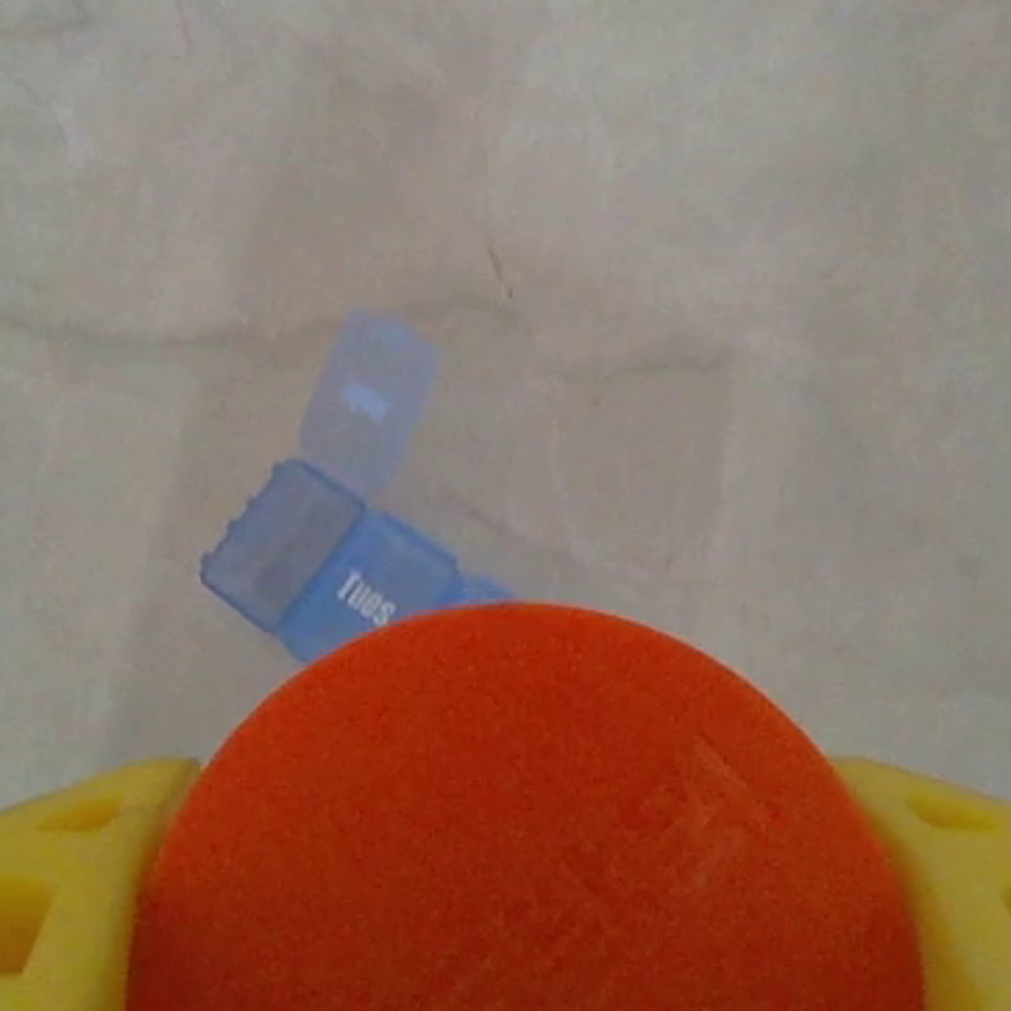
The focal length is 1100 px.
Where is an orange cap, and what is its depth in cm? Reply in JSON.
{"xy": [519, 839], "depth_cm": 6.8}
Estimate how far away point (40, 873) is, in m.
0.070
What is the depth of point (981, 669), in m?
0.238
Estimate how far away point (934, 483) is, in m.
0.257
